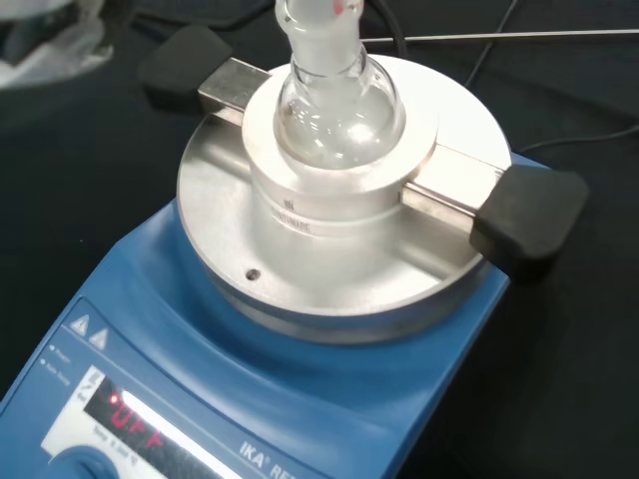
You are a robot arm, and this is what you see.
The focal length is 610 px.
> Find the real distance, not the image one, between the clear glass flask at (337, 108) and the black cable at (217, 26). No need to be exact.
29 cm.
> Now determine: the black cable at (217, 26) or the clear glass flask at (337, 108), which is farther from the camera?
The black cable.
